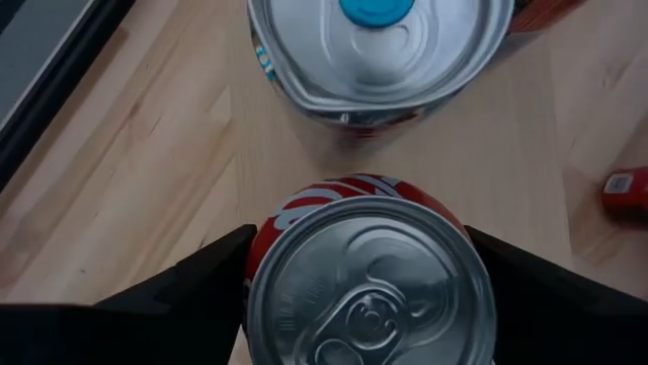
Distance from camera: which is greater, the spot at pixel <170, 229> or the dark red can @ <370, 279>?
spot at pixel <170, 229>

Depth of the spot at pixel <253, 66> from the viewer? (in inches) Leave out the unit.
7.6

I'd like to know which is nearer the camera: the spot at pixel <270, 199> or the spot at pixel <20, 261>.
spot at pixel <270, 199>

